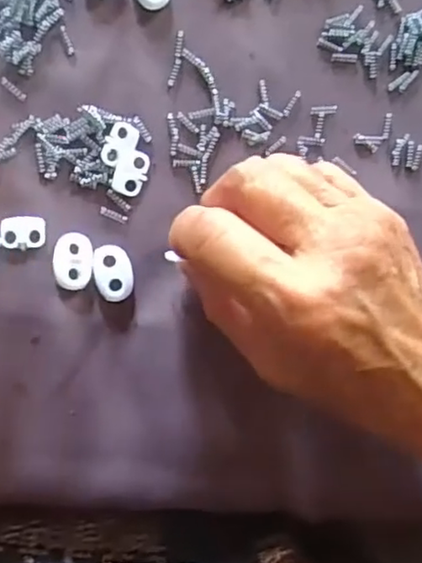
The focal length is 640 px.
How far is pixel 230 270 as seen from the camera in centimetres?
20.5

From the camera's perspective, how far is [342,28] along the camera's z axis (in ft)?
0.90

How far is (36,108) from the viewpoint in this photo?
25.7cm

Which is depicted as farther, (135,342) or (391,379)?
(135,342)

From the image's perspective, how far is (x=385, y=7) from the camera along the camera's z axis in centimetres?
27.6

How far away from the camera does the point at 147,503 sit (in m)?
0.27

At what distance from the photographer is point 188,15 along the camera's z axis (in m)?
0.27

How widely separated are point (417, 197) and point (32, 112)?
6.76 inches

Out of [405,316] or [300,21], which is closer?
[405,316]

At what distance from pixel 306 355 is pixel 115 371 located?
3.70 inches

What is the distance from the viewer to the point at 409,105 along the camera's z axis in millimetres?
281

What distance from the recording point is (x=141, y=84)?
263 millimetres

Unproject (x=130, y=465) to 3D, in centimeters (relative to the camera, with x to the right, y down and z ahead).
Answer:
(-3.3, 7.6, 26.7)

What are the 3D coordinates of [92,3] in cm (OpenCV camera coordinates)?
(-5.0, -11.6, 25.9)

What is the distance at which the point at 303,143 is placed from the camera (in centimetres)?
27.4

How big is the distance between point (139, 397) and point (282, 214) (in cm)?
10.4

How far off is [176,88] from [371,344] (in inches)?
5.37

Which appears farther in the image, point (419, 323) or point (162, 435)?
point (162, 435)

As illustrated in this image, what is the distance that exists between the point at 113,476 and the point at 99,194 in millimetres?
116

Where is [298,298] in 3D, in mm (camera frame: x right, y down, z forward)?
(27, 5, 195)

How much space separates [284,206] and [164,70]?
0.09 metres
